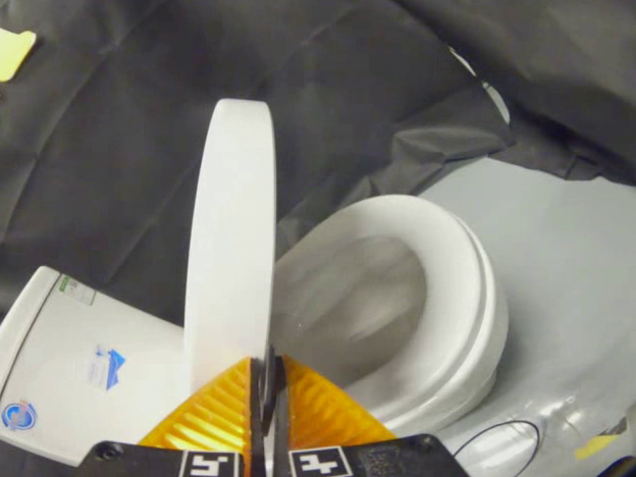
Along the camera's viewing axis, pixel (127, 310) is 498 mm out.
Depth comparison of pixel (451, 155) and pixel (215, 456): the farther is pixel (451, 155).
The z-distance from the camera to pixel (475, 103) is 805 mm.
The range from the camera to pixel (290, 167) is 947 mm.
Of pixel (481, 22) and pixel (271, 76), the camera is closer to pixel (481, 22).
